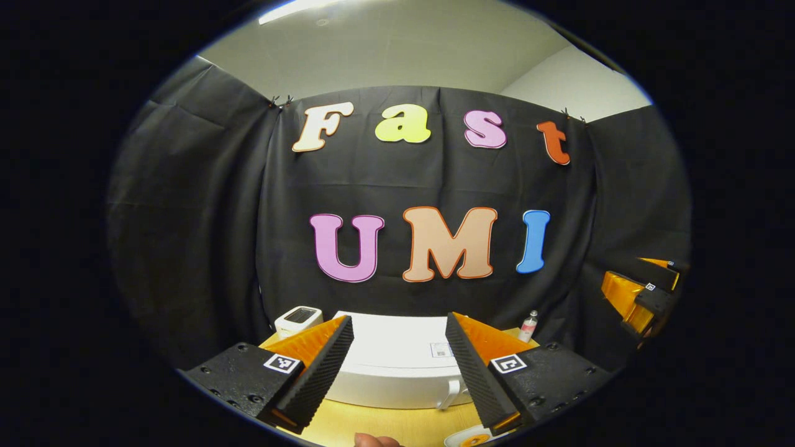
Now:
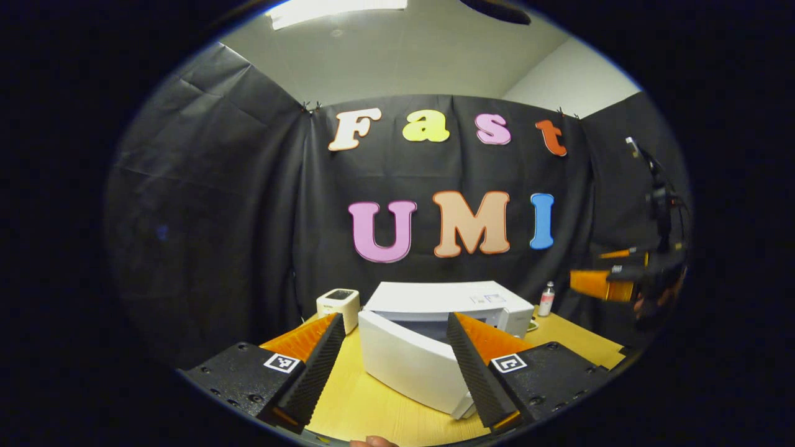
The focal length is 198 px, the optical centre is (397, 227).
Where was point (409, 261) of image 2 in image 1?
[376, 282]
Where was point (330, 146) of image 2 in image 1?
[294, 147]
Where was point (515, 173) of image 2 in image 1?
[507, 184]
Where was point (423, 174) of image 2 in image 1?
[395, 182]
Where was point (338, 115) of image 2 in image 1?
[306, 111]
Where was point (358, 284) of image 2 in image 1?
[322, 303]
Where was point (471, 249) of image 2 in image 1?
[446, 274]
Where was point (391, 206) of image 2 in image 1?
[356, 221]
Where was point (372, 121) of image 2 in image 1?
[343, 118]
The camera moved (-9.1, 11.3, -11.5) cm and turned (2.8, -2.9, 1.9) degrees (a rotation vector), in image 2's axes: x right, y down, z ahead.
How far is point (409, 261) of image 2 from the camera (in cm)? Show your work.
Same point in image 1: (376, 282)
Lens distortion: too large to triangulate
Depth ~ 81.2 cm
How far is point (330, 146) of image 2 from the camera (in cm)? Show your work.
Same point in image 1: (294, 147)
Lens distortion: too large to triangulate
Depth ~ 90.0 cm
